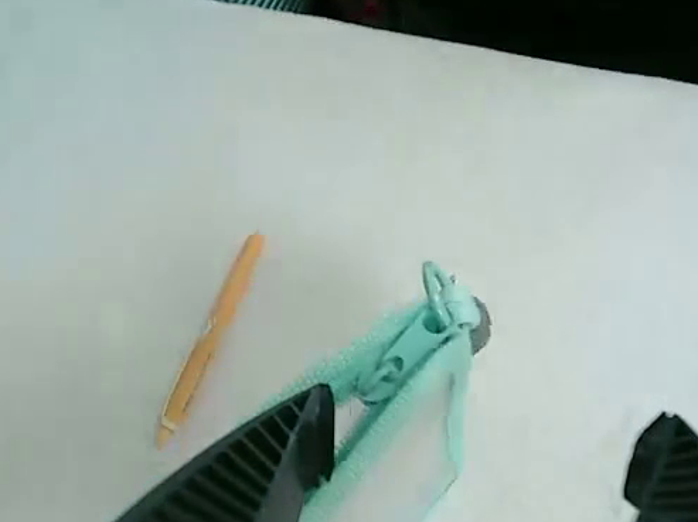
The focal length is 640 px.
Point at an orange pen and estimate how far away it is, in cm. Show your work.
Position in the image: (211, 337)
Endpoints: (157, 446), (260, 235)
Apparent span = √((260 − 157)² + (446 − 235)²) = 235 px
Actual span ≈ 13.7 cm
Distance from the camera = focal length × actual span / apparent span = 640 × 13.7 / 235 = 37.3 cm
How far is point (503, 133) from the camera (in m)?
0.399
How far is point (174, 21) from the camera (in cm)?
46.2
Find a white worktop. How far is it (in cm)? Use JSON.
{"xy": [68, 133], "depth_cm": 44.0}
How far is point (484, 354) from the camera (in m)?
0.354
